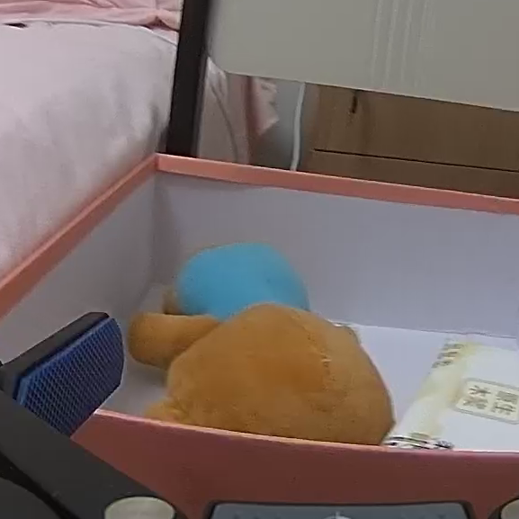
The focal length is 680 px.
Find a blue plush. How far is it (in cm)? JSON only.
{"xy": [220, 280], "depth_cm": 40.3}
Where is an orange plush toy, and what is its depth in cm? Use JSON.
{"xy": [271, 370], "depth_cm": 30.5}
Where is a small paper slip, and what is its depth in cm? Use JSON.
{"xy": [486, 398], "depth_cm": 31.5}
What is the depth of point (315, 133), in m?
1.009
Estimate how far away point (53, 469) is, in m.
0.066
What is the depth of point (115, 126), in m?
0.456
